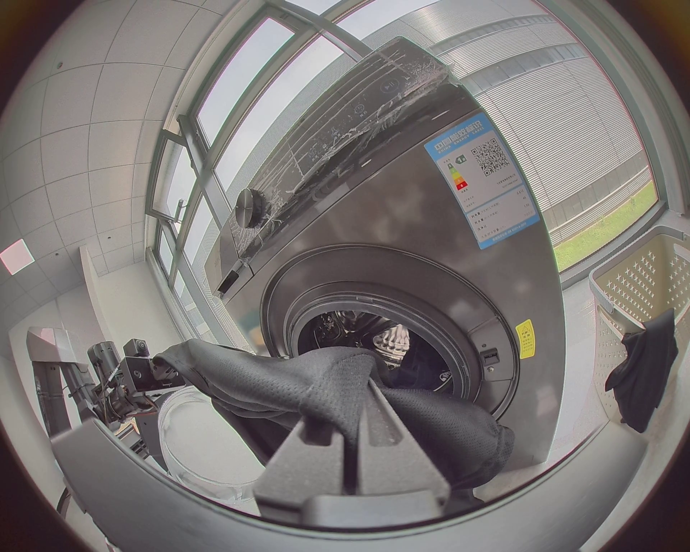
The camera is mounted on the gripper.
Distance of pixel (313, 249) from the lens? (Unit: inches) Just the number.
9.3
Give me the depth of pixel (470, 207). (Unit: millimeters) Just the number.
142
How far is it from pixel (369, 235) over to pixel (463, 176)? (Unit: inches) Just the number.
4.3
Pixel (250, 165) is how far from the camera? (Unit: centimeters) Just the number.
120.4
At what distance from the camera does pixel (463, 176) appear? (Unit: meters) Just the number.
0.135
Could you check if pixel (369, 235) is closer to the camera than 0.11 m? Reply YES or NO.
NO
